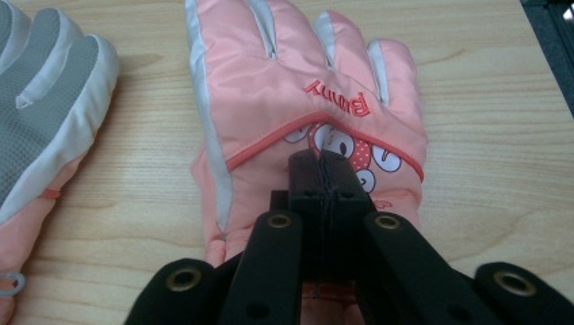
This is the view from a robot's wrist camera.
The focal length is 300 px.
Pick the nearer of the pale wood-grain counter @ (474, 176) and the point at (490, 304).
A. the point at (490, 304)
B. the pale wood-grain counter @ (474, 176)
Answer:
A. the point at (490, 304)
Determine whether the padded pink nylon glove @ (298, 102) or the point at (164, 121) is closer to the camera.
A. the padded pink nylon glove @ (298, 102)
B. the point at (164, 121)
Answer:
A. the padded pink nylon glove @ (298, 102)
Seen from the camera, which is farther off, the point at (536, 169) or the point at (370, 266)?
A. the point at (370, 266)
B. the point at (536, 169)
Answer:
B. the point at (536, 169)
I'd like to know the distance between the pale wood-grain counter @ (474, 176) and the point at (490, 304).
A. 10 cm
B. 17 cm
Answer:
A. 10 cm
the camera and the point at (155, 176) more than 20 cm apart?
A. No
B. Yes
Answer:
A. No
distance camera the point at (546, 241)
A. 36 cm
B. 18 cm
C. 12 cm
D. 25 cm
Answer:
C. 12 cm
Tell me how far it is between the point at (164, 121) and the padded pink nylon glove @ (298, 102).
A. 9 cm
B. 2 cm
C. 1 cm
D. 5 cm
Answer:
A. 9 cm
